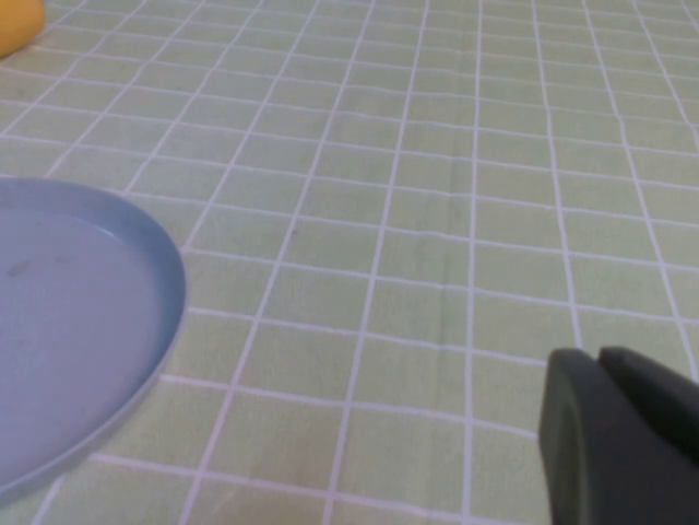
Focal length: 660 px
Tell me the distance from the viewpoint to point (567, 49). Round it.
54 cm
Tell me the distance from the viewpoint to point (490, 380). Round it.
28 cm
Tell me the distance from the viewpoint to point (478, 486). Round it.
24 cm
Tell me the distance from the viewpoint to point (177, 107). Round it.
44 cm
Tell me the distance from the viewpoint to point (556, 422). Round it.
11 cm
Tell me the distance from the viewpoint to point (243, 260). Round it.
33 cm
